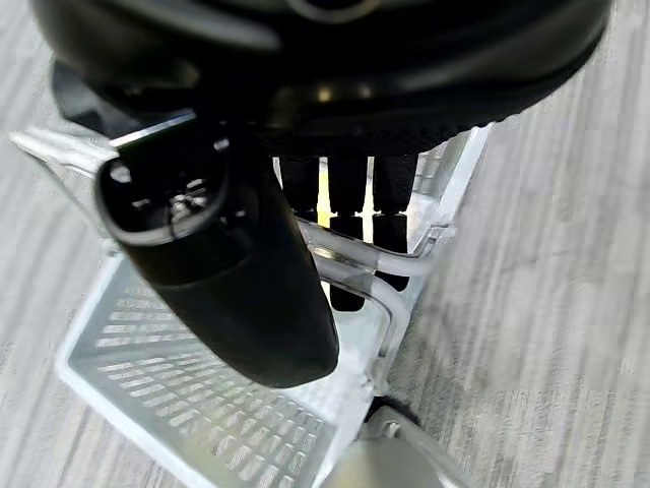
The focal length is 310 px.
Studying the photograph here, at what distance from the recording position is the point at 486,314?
553 mm

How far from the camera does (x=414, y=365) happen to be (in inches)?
21.84

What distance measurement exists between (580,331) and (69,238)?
1.08 m

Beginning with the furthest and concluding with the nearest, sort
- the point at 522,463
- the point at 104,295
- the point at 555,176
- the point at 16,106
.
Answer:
the point at 16,106
the point at 555,176
the point at 522,463
the point at 104,295

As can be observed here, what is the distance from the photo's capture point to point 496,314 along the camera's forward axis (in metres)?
0.55

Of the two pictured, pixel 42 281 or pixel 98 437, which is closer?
pixel 98 437

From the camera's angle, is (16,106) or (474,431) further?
(16,106)

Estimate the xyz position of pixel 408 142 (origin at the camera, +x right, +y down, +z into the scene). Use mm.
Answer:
(19, -25, 68)

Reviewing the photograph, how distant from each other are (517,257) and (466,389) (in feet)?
0.83

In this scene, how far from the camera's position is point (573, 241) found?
554mm

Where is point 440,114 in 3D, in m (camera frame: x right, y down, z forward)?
(0.021, -0.026, 0.057)

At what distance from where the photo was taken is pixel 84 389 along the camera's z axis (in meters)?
0.27

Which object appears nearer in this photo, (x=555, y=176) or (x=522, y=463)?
(x=522, y=463)

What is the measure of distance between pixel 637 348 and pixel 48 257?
121.6cm

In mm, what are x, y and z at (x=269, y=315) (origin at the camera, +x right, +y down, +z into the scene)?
(-12, 13, 65)

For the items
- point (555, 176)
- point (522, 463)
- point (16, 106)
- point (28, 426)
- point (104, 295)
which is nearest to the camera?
point (104, 295)

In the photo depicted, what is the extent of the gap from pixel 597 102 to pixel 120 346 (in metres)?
0.88

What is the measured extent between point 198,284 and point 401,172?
0.278ft

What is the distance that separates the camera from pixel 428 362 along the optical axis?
0.55m

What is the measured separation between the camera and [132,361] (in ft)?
0.98

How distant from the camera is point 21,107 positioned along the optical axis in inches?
33.07

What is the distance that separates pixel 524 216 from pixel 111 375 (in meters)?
0.67

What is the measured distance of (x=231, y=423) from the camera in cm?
27.3
